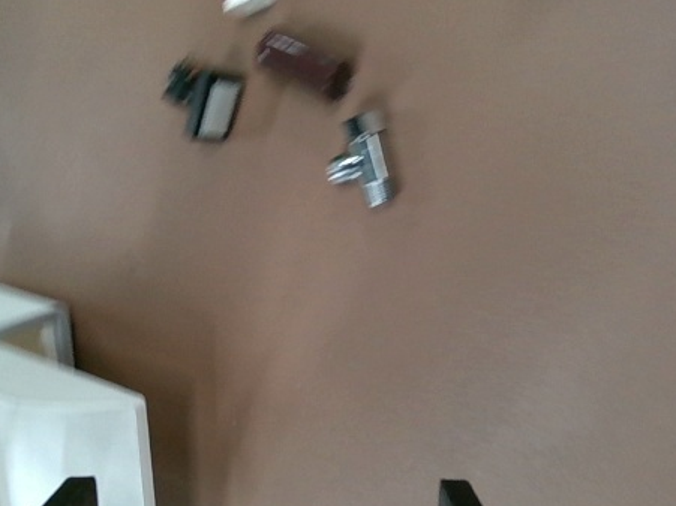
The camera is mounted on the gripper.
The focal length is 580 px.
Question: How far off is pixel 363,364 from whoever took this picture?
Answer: about 42.6 cm

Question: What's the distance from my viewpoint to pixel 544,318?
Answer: about 35.8 cm

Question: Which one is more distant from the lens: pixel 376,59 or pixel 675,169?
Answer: pixel 376,59

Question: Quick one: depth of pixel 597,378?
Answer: about 35.0 cm

